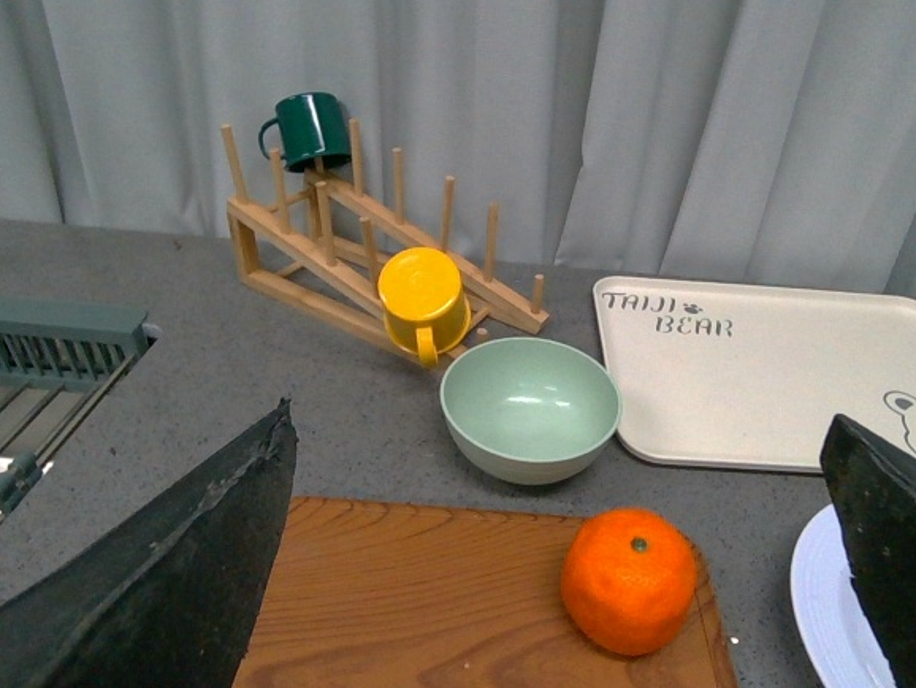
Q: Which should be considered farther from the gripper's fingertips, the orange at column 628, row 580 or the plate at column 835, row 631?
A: The plate.
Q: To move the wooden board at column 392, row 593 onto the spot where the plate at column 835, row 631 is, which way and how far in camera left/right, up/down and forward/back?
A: Right 259 millimetres / down 15 millimetres / back 18 millimetres.
